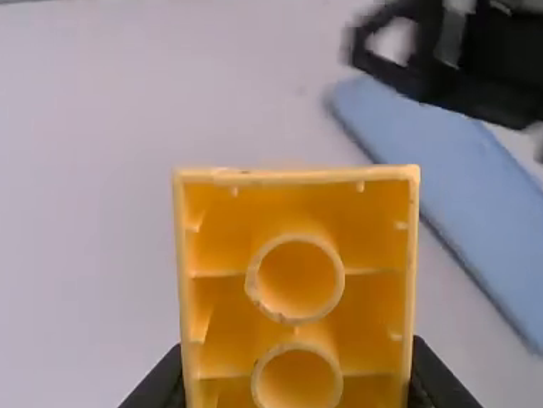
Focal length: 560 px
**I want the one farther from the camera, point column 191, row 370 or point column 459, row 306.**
point column 459, row 306

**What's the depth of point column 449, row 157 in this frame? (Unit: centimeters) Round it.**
roughly 71cm

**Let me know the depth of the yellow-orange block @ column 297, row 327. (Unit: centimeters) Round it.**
roughly 8cm

